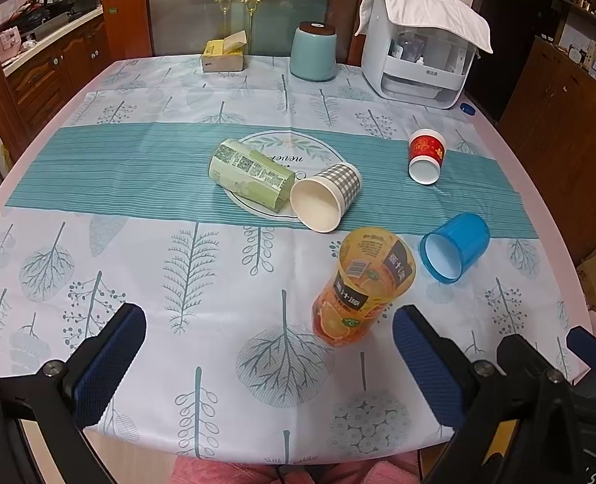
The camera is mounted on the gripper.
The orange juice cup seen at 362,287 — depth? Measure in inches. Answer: 8.5 inches
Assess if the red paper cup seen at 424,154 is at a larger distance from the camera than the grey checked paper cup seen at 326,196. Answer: yes
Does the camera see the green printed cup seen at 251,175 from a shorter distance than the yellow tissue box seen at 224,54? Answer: yes
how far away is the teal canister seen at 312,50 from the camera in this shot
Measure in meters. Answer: 0.581 meters
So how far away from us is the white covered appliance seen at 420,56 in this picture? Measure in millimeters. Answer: 551 millimeters
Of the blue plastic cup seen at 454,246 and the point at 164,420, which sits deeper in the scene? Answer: the blue plastic cup seen at 454,246
